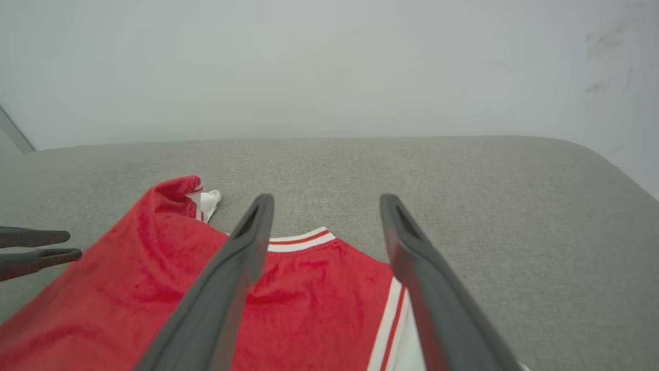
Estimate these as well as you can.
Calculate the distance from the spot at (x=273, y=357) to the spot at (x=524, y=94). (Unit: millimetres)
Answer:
About 622 mm.
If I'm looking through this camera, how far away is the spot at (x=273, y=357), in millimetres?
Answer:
The depth is 187 mm.
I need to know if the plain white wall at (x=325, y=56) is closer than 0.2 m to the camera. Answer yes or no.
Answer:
no
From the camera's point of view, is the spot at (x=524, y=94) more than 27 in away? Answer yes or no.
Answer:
no
